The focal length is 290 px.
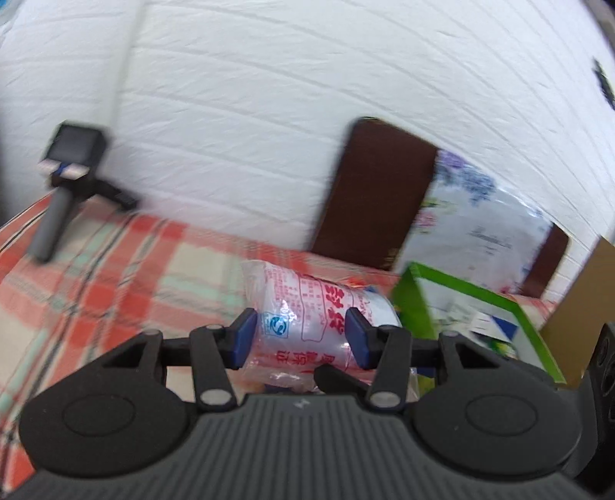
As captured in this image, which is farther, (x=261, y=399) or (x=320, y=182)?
(x=320, y=182)

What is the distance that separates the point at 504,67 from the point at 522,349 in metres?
0.54

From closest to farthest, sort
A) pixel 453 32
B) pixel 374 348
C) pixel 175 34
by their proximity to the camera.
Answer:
pixel 374 348 → pixel 175 34 → pixel 453 32

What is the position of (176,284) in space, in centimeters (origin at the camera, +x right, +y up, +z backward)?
(-14.5, -4.2, -31.5)

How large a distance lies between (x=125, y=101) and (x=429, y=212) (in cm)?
55.1

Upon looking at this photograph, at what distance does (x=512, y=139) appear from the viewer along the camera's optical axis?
458mm

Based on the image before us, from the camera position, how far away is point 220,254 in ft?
1.31

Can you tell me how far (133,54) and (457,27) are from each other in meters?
0.54

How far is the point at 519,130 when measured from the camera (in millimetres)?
448

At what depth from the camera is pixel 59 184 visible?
264 millimetres

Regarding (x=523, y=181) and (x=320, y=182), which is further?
(x=523, y=181)

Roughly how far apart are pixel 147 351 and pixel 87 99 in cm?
47.0

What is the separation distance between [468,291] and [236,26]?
56.3cm

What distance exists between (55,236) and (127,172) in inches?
7.15

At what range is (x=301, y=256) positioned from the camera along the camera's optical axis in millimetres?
479

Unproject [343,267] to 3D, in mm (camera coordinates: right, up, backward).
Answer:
(76, -32, -492)

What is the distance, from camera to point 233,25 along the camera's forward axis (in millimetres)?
316

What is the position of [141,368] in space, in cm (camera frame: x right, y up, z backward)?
(-4.6, -3.5, -7.0)

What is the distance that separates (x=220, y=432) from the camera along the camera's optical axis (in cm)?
4.9

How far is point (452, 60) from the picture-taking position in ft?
1.22

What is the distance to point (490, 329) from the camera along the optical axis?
0.38 meters

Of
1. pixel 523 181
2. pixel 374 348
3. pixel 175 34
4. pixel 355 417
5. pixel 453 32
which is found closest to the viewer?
pixel 355 417
